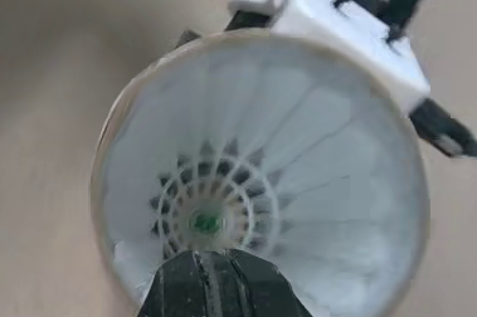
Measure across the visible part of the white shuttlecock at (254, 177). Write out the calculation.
Physical size ≈ 8.1 cm
Opposite edges: (99, 148), (428, 211)
Size in the image = √((428 - 99)² + (211 - 148)²) = 335 px
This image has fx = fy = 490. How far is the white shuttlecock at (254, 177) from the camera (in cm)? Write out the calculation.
Depth = focal length × physical size / size in the image = 490 × 8.1 / 335 = 11.8 cm
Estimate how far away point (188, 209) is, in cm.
13.7
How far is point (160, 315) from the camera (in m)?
0.069
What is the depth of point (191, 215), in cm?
13.8
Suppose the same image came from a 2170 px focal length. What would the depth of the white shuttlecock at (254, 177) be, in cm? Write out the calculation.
Depth = focal length × physical size / size in the image = 2170 × 8.1 / 335 = 52.5 cm
